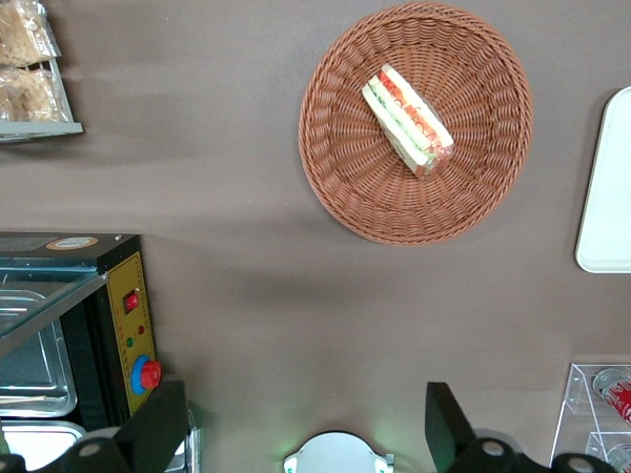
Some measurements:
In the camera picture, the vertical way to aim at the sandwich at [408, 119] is up.
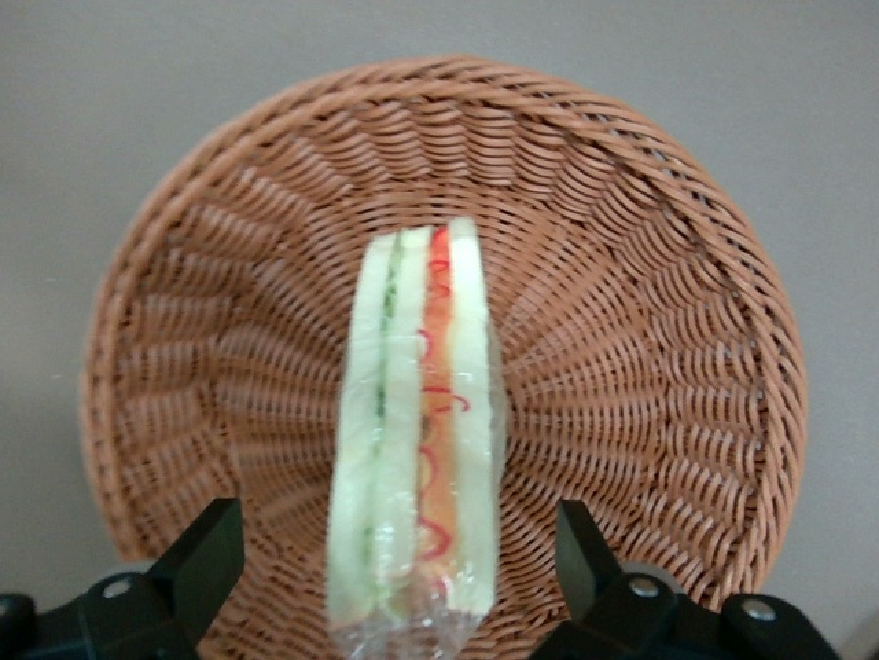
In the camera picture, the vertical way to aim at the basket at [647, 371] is up.
